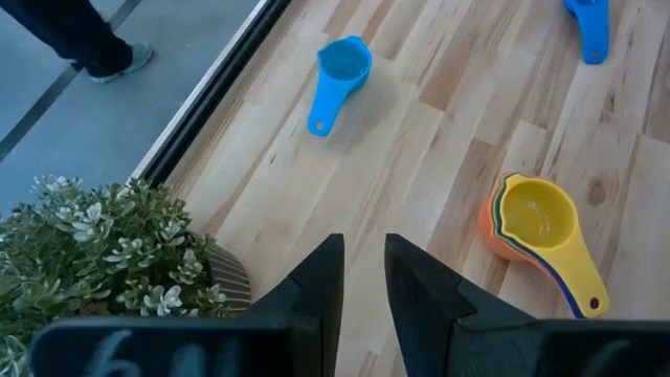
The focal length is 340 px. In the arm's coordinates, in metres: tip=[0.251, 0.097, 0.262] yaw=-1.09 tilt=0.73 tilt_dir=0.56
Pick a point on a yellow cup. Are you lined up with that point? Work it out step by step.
Yellow cup: at (527, 221)
Spot straight below the gripper: (364, 304)
Gap right in the image ≈ 0.171 m
Gap up in the image ≈ 0.080 m
Image right, in the arm's axes = (cos(yaw), sin(yaw)) = (cos(-1.09), sin(-1.09)) = (0.462, -0.887)
Image up, in the arm's axes = (-sin(yaw), cos(yaw)) = (0.887, 0.462)
Move = gap right × image right + gap up × image up = 0.171 × (0.462, -0.887) + 0.080 × (0.887, 0.462) = (0.150, -0.115) m
Goal = tip + move = (0.251, 0.097) + (0.150, -0.115) = (0.401, -0.018) m
Distance to move = √(0.150² + (-0.115)²) = 0.189 m
Lined up (within 0.02 m)? 0.189 ≥ 0.02, so no
